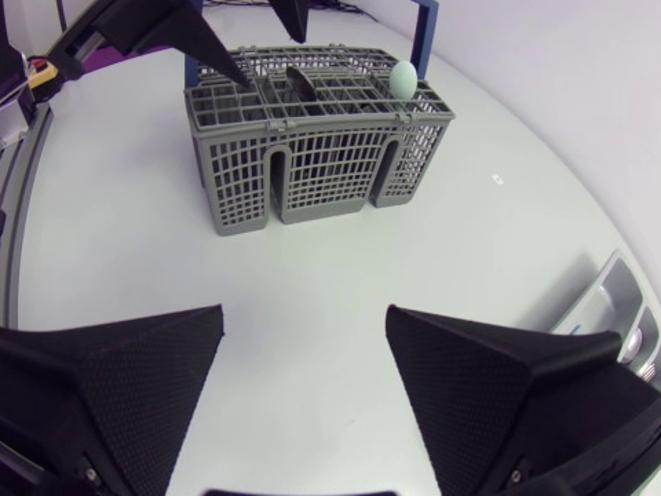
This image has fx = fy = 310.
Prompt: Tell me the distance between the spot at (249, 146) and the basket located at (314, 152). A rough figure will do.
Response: It's about 5 cm.

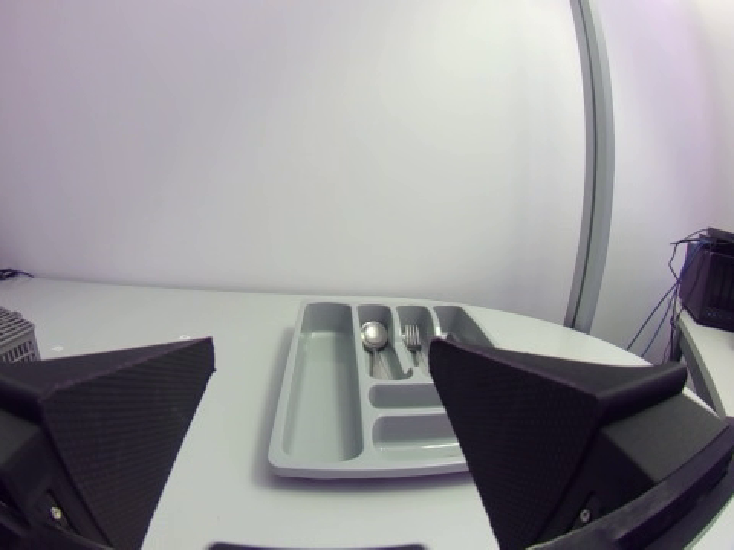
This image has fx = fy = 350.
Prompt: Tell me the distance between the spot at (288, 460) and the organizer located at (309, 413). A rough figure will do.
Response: It's about 12 cm.

